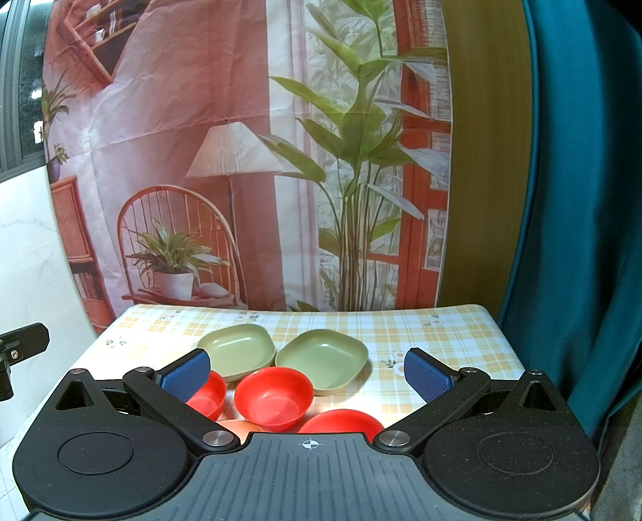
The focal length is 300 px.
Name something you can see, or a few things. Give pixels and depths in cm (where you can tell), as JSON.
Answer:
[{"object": "checked tablecloth", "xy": [421, 320], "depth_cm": 64.2}, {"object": "green plates", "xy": [321, 356], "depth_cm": 55.8}, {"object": "teal curtain", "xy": [582, 200]}]

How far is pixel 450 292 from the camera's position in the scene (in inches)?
28.15

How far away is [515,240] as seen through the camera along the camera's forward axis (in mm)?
651

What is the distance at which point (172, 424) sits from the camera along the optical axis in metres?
0.06

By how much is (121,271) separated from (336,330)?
0.72m

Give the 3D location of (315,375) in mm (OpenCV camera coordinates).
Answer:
(16, 171, 517)

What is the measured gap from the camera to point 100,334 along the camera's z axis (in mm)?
1033

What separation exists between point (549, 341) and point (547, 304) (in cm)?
8.4

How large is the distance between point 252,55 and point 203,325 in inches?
25.36

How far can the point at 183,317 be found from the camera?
0.72 metres

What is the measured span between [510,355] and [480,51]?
26.56 inches

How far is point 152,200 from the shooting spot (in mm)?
729

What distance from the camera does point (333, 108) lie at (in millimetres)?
566

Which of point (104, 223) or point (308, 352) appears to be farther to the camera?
point (104, 223)

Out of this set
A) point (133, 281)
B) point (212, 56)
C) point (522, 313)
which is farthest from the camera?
point (133, 281)

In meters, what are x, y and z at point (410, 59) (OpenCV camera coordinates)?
(0.221, -0.468, 0.484)

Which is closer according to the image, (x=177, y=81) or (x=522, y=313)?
(x=177, y=81)

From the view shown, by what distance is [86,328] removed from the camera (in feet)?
3.39
